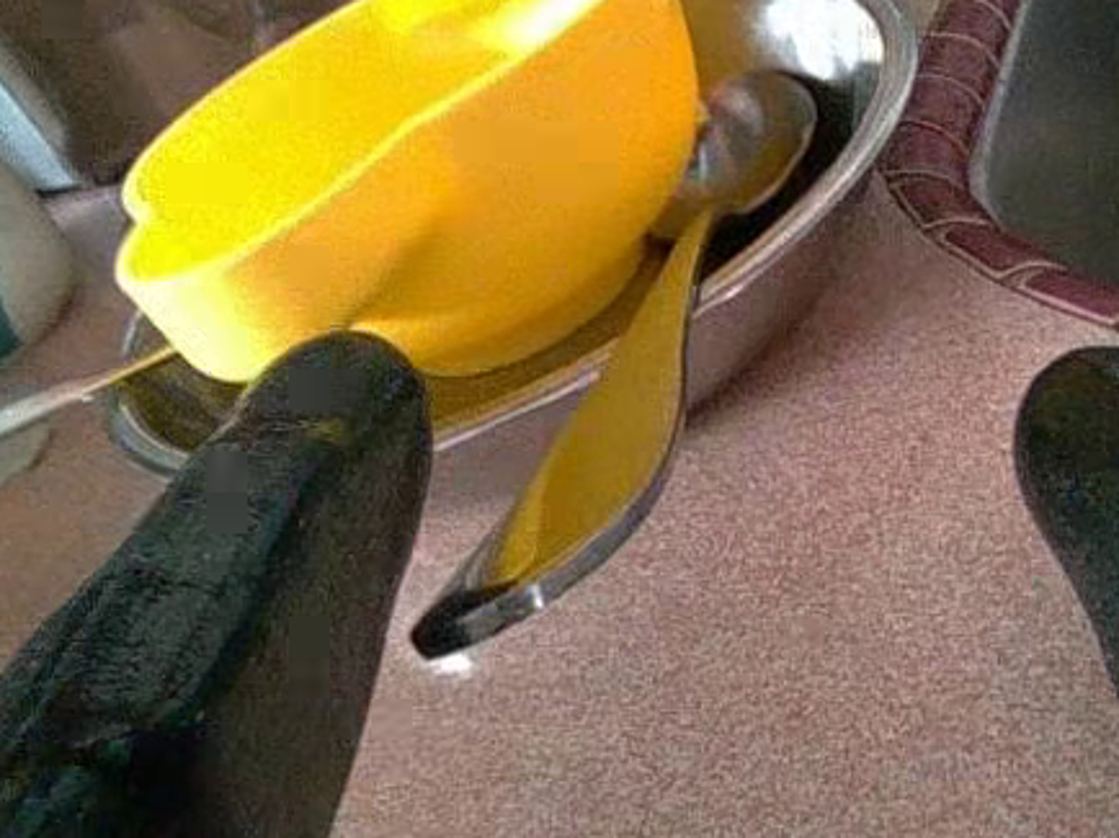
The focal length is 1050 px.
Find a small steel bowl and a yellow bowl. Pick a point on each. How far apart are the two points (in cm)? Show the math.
Small steel bowl: at (823, 29), depth: about 20.1 cm
Yellow bowl: at (439, 174), depth: about 15.0 cm
Difference across the image: about 7.2 cm
Depth difference = 20.1 - 15.0 = 5.1 cm
Straight-line distance = sqrt(difference across the image^2 + depth difference^2) = sqrt(7.2^2 + 5.1^2) = 8.8 cm
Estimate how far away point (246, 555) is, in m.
0.065
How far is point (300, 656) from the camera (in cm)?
6.7
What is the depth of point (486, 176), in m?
0.154
